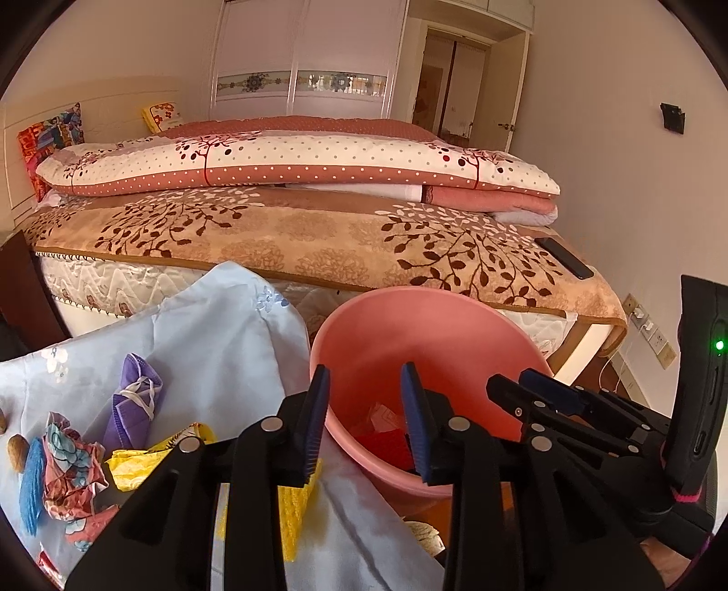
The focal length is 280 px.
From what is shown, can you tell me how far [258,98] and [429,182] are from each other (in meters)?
2.415

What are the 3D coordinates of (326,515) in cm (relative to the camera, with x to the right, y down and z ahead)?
(-2.4, 13.6, 13.7)

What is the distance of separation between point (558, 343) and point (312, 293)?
52.2 centimetres

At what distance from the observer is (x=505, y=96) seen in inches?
73.99

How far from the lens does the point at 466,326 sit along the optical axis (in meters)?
0.314

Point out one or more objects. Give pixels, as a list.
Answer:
- crumpled floral paper ball (68, 459)
- yellow crumpled wrapper (137, 464)

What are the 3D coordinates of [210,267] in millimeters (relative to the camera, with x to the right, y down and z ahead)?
(-243, -51, 391)

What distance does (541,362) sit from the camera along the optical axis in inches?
9.06

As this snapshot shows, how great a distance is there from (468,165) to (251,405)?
57.9 cm

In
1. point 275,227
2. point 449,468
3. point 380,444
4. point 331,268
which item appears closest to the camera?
point 449,468

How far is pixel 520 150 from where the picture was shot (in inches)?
74.35

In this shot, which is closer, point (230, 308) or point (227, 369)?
point (227, 369)

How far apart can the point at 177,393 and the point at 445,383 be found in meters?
0.319

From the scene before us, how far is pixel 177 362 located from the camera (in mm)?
214

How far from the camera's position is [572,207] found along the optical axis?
134.2 centimetres

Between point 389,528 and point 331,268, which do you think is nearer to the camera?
point 389,528

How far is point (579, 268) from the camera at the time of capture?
1.519 ft

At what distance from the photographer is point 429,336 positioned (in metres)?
0.335
